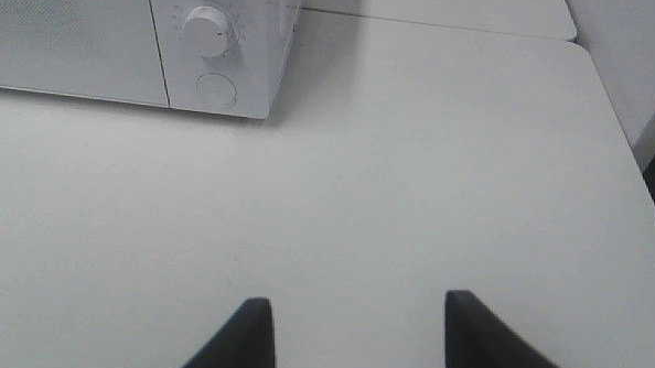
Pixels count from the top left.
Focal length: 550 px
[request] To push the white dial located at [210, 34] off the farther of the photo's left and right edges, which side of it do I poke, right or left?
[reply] Left
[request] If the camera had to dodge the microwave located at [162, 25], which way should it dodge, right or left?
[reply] Right
